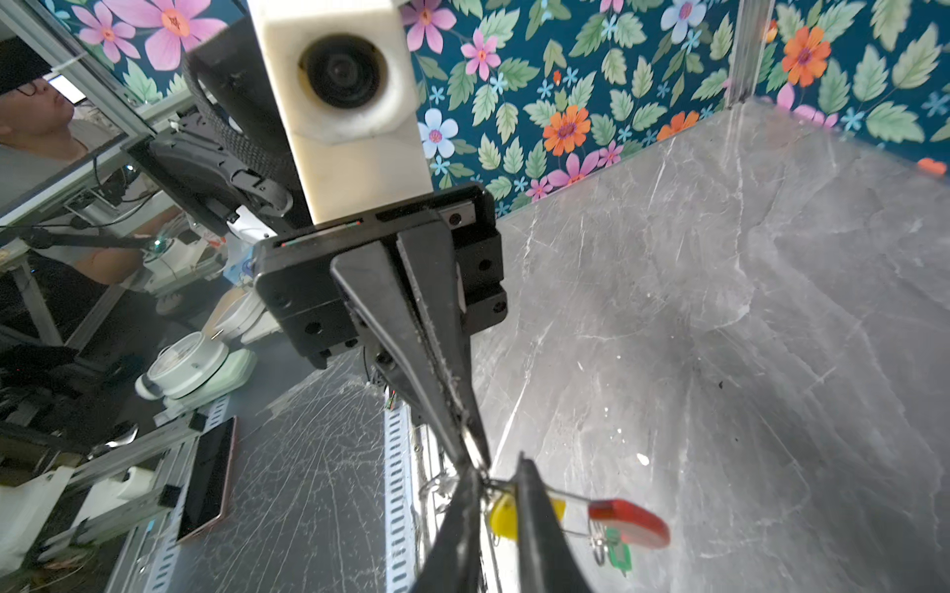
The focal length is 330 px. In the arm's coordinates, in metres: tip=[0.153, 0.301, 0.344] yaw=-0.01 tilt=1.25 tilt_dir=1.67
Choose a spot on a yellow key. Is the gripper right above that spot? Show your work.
Yellow key: pixel (502, 517)
Where the gripper would land: (494, 476)
Offset right in the picture ≈ 0.007 m
Offset up in the picture ≈ -0.012 m
Picture right, in the arm's axes = (cos(yaw), sin(yaw)) = (cos(-0.01), sin(-0.01)) = (1.000, -0.010)
Picture up, in the arm's axes = (-sin(yaw), cos(yaw)) = (0.010, 1.000)
Move = offset right × picture right + offset up × picture up = 0.007 × (1.000, -0.010) + (-0.012) × (0.010, 1.000) = (0.007, -0.012) m
New position = tip + move = (0.153, 0.301) + (0.007, -0.012) = (0.160, 0.289) m
Length of the move = √(0.007² + (-0.012)²) = 0.014 m
Lined up (within 0.02 m)? 0.014 < 0.02, so yes
